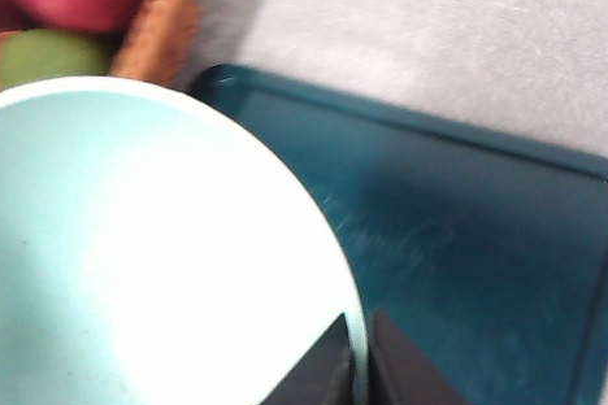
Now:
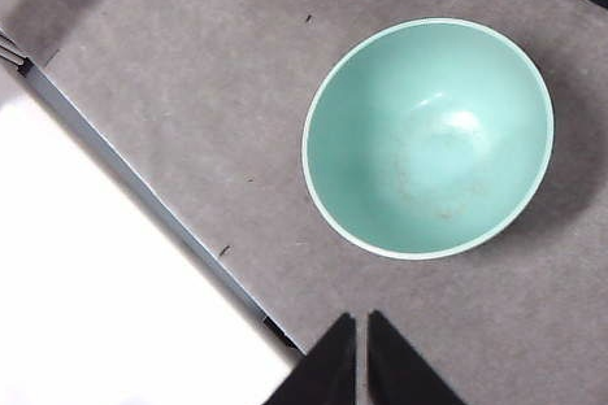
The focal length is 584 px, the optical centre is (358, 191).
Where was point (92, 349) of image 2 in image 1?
out of view
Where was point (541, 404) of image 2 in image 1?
out of view
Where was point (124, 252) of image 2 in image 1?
out of view
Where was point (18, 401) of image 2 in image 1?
out of view
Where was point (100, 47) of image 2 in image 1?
out of view
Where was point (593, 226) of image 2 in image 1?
out of view
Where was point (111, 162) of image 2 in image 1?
out of view
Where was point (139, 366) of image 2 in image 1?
out of view
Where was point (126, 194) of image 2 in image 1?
out of view
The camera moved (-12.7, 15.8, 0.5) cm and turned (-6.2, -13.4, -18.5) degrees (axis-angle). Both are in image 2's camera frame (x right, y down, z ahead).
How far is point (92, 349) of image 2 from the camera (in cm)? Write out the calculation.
Same point in image 1: out of view, so can't triangulate
Estimated depth ≈ 36.6 cm
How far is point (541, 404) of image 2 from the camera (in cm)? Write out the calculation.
Same point in image 1: out of view, so can't triangulate
Estimated depth ≈ 28.0 cm
